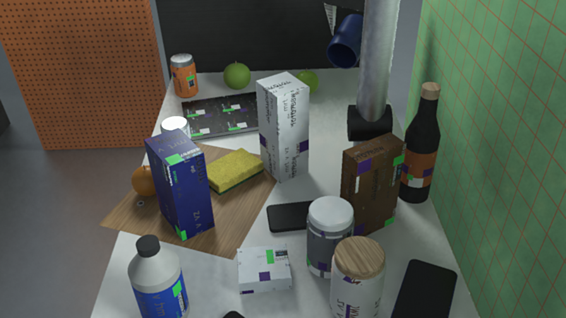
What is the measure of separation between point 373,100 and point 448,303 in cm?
33.2

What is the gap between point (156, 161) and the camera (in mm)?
781

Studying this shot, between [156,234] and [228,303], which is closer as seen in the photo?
[228,303]

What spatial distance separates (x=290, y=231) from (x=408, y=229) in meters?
0.207

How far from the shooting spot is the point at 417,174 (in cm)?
85.9

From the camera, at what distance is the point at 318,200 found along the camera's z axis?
28.99 inches

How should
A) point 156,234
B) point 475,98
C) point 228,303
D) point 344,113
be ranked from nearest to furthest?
point 228,303 < point 156,234 < point 475,98 < point 344,113

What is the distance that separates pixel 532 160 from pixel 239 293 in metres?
0.502

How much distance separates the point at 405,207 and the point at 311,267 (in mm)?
238

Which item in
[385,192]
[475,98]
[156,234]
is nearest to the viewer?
[385,192]

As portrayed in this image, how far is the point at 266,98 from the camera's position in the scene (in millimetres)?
879

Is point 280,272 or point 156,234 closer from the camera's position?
point 280,272

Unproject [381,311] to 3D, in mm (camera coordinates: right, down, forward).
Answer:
(146, 226, 715)

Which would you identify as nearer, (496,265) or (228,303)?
(228,303)

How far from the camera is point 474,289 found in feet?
3.287

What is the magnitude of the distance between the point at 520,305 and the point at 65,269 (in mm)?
1402

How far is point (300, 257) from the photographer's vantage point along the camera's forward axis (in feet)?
2.631

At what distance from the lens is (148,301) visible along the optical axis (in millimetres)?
654

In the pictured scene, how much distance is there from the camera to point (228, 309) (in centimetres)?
72.4

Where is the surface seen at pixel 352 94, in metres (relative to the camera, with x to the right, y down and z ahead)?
(0.180, -0.167, 1.240)

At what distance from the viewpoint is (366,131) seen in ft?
2.674

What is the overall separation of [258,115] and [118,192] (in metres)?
1.202

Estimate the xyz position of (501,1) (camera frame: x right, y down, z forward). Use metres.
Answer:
(0.379, -0.274, 0.836)
